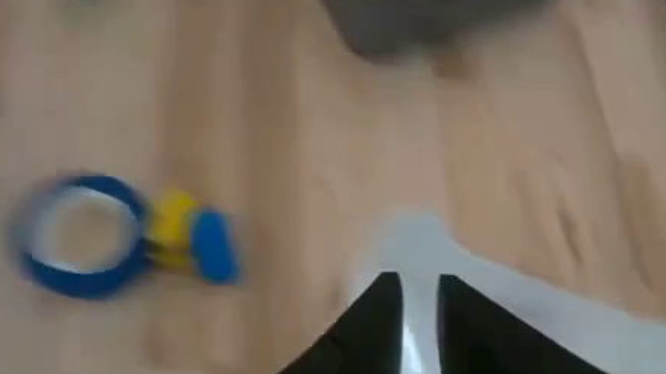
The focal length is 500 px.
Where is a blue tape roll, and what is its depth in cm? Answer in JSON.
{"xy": [90, 285], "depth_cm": 23.7}
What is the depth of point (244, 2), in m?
0.34
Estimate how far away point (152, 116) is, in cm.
29.5
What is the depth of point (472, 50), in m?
0.36
